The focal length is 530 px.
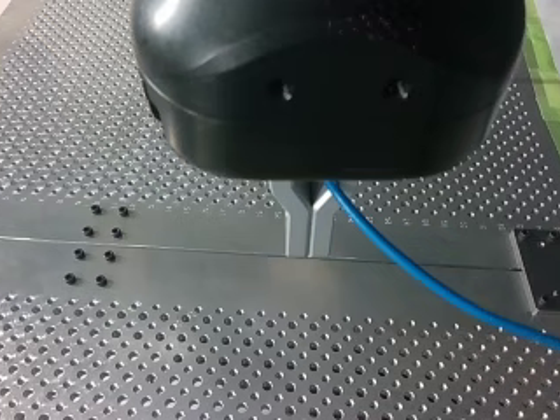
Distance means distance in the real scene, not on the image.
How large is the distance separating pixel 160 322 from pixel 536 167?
1.534 ft

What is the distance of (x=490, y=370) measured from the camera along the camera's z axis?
468mm

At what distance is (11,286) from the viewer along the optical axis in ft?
1.661

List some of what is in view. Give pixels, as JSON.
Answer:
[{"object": "blue cable", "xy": [433, 284]}]

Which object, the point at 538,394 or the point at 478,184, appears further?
the point at 478,184

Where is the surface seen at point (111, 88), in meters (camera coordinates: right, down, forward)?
(-0.227, -0.163, 0.716)

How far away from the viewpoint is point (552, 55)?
801mm

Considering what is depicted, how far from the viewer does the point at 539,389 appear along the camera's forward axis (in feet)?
1.503

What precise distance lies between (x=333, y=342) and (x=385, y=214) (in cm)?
16.9

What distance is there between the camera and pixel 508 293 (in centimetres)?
52.2

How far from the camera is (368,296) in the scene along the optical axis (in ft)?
1.682

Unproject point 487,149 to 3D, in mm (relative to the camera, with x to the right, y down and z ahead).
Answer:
(252, -73, 658)

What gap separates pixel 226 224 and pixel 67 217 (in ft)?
0.560

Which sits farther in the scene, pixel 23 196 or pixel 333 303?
pixel 23 196

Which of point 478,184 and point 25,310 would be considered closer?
point 25,310

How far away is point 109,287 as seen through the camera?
0.509 m

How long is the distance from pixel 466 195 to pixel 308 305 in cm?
23.5

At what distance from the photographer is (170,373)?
45.4cm
